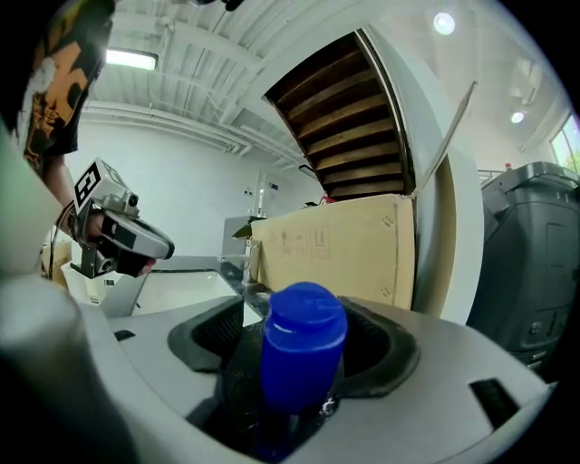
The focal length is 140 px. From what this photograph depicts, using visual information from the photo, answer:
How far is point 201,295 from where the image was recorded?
21.04 inches

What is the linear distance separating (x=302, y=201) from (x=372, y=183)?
6.882ft

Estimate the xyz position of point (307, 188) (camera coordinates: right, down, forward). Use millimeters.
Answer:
(482, -1088, 3560)

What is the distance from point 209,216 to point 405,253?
2.67 metres

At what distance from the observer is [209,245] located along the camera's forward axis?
2.29 metres

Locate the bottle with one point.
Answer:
[301,358]

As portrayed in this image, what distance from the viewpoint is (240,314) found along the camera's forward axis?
0.08 meters

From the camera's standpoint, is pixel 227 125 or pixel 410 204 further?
pixel 227 125

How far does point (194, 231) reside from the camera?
6.876 feet

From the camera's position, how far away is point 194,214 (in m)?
2.09

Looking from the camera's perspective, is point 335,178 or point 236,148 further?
point 236,148

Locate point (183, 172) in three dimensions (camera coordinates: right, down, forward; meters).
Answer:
(-1.819, -0.976, 1.900)

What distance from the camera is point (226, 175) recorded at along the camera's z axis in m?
2.42

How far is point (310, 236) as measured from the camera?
321mm

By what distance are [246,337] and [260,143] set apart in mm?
2746

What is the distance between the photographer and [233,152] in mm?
2411

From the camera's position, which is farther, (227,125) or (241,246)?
(227,125)

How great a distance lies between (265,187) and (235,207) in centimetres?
87.4
